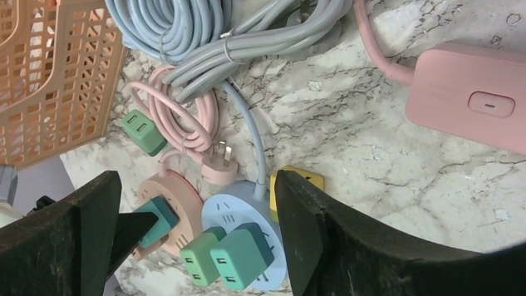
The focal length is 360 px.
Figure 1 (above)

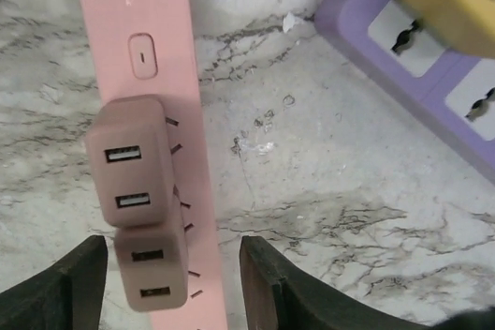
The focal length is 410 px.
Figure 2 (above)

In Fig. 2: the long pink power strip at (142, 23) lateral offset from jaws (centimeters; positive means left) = 1.3
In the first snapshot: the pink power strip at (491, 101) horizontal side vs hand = right
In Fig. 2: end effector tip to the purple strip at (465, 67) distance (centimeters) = 14.5
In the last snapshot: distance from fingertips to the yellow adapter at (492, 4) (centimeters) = 12.6
